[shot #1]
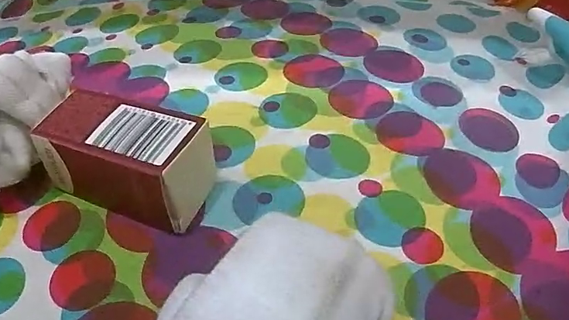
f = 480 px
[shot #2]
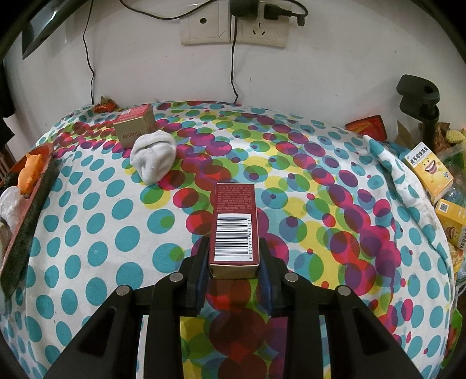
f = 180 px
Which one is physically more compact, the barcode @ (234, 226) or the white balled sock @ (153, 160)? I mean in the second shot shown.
the barcode
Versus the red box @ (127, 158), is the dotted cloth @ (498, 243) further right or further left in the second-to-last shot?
right
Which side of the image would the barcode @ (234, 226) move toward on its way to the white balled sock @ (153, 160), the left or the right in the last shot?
left
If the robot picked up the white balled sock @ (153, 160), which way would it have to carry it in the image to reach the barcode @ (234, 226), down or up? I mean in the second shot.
down
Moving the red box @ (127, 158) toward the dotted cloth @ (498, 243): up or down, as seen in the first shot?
down
